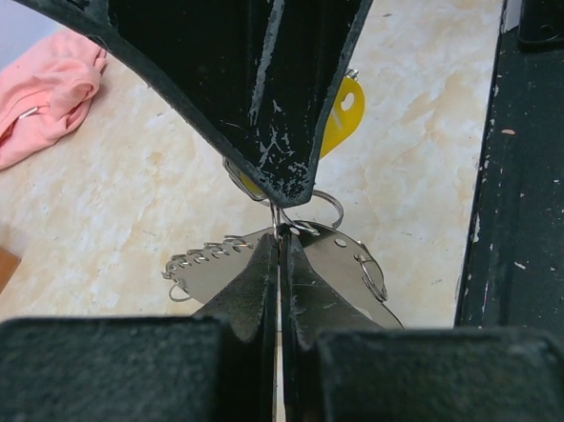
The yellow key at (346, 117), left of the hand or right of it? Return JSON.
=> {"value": "right"}
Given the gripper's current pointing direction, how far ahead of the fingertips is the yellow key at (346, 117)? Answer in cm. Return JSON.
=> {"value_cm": 2.3}
